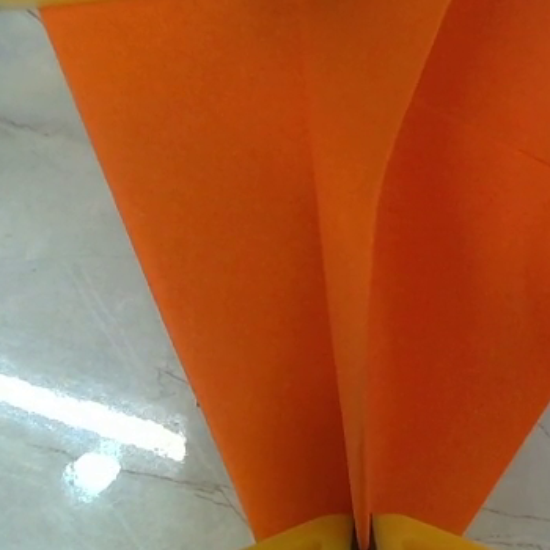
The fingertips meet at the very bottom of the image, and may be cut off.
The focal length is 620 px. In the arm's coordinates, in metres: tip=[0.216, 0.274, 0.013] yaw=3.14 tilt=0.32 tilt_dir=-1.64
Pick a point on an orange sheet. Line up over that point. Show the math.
Orange sheet: at (363, 146)
Going straight down, the gripper lands at: (363, 535)
Offset right in the image: about 0.000 m
Offset up in the image: about 0.058 m
Image right, in the arm's axes = (cos(yaw), sin(yaw)) = (cos(3.14), sin(3.14)) = (-1.000, 0.002)
Image up, in the arm's axes = (-sin(yaw), cos(yaw)) = (-0.002, -1.000)
Move = offset right * image right + offset up * image up = 0.000 * (-1.000, 0.002) + 0.058 * (-0.002, -1.000) = (0.000, -0.058) m
Target = tip + move = (0.216, 0.274) + (0.000, -0.058) = (0.216, 0.216) m
Distance to move = sqrt(0.000^2 + (-0.058)^2) = 0.058 m
Already lined up (within 0.02 m)? 0.058 >= 0.02, so no
